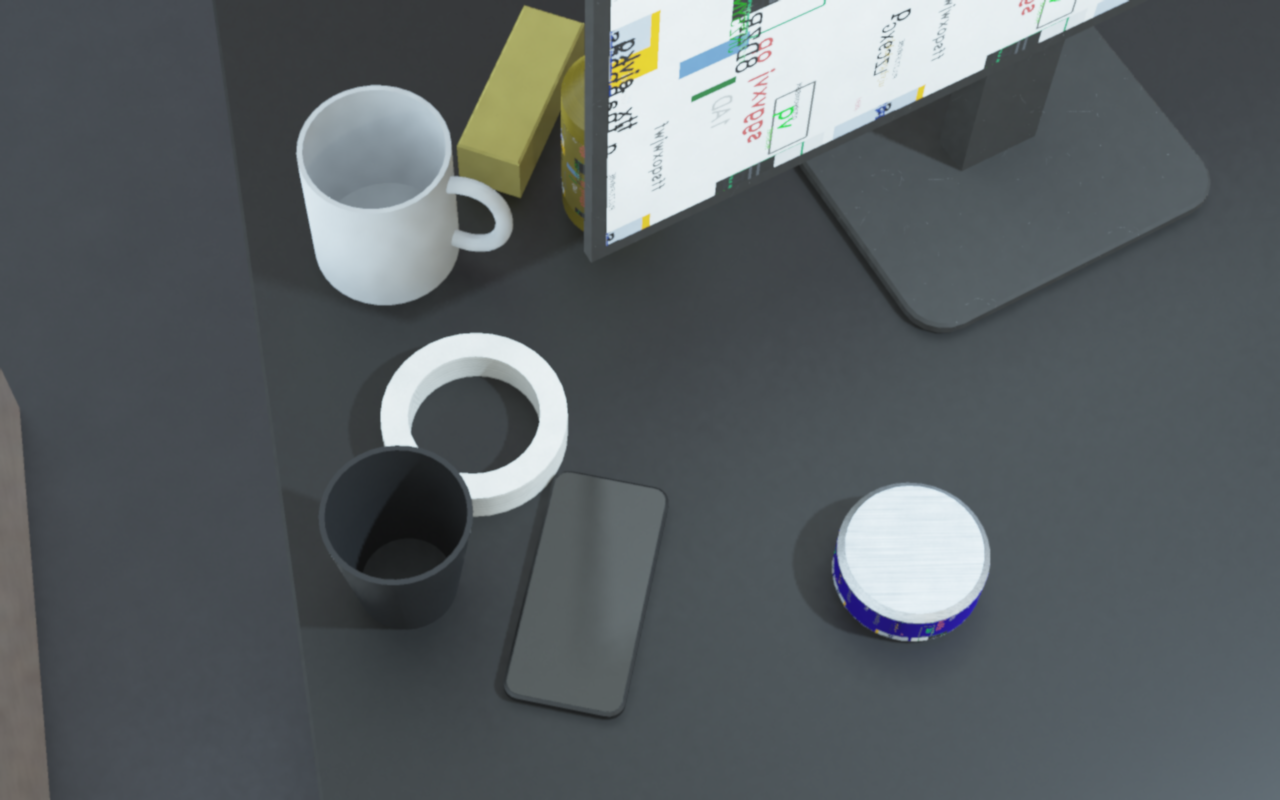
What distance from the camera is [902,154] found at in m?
1.401

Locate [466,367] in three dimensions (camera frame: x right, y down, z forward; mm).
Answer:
(-101, -19, 1322)

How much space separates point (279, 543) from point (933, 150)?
0.864 m

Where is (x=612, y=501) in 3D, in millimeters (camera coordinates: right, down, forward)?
(-16, 58, 1288)

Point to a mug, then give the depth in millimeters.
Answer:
[385,170], 1377 millimeters

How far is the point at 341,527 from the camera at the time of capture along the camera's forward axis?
1.221 m

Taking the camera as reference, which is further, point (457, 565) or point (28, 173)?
point (28, 173)

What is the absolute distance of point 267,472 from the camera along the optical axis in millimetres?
2075

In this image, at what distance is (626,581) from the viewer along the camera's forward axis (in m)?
1.265

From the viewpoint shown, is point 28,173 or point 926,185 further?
point 28,173

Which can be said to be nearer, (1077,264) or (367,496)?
(367,496)

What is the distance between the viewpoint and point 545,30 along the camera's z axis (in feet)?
4.607

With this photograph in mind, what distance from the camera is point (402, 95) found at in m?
1.304

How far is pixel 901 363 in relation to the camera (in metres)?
1.343

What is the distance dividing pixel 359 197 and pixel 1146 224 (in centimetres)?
48.1

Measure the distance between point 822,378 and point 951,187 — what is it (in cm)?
15.4

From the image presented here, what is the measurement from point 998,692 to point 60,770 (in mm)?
992

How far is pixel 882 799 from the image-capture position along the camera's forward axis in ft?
3.996
